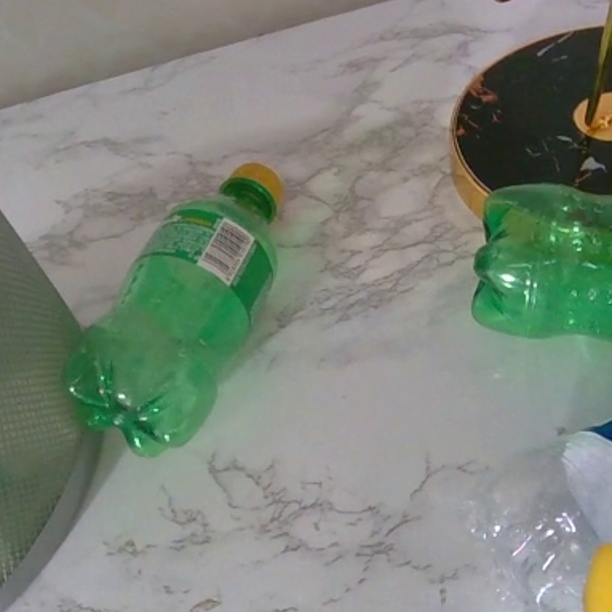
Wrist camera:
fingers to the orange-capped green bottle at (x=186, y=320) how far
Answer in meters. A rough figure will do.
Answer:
0.18
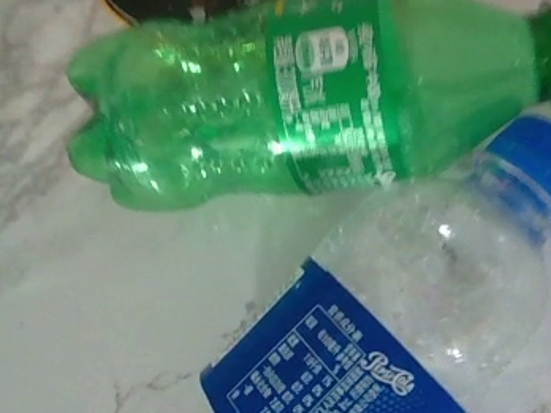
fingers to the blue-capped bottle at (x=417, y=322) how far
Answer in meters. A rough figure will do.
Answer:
0.06
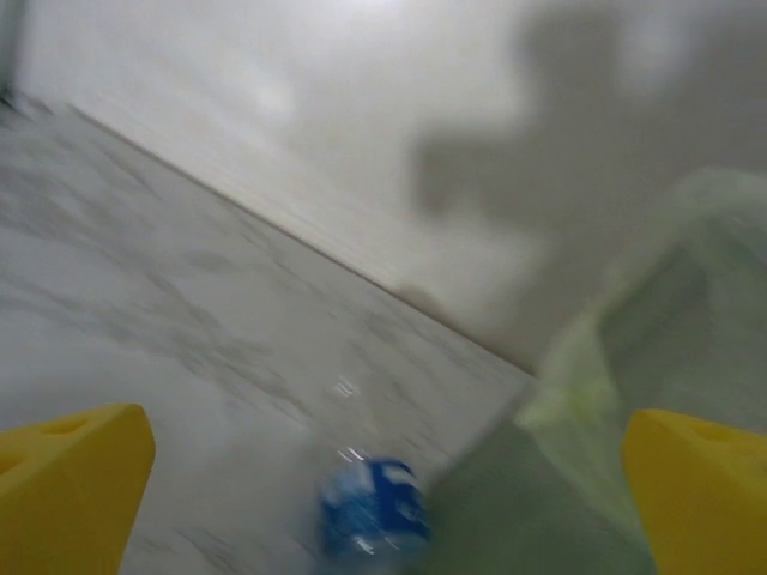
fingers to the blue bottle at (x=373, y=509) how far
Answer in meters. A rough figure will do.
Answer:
0.20
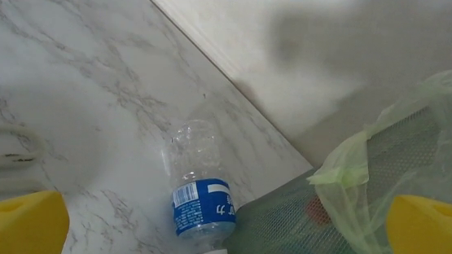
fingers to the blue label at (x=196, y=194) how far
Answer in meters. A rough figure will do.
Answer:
0.23
